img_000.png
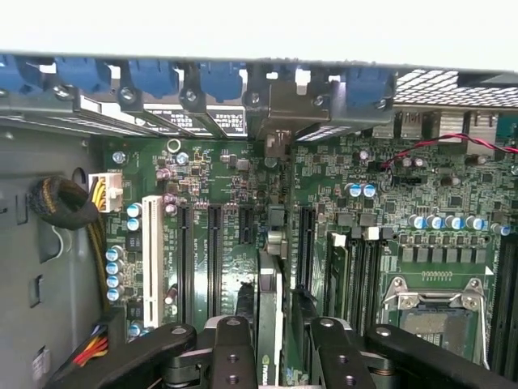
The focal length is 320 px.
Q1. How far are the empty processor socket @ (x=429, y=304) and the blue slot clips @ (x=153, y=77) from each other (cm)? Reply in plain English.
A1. Estimated: 23.0cm.

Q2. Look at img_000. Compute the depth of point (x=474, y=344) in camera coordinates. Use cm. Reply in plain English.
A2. Point (x=474, y=344) sits about 22.8cm away.

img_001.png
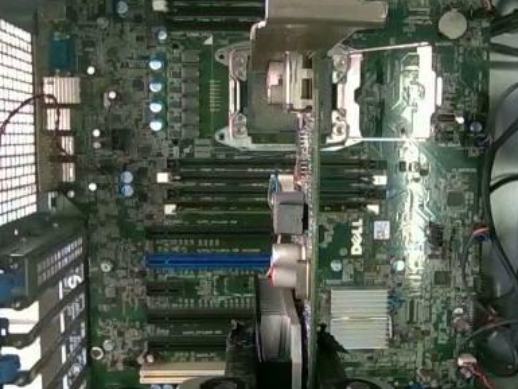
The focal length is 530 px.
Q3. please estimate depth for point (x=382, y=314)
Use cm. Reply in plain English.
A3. I'd say 38.3cm.

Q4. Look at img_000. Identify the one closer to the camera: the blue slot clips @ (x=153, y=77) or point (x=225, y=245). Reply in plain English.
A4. Closer: the blue slot clips @ (x=153, y=77)

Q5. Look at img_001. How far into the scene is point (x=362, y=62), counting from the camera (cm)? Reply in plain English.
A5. It's about 36.1cm away.

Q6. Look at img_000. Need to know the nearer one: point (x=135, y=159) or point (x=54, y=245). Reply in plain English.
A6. Point (x=54, y=245), by the look of it.

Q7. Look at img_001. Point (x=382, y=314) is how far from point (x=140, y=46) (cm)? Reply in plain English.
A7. Roughly 25.5cm.

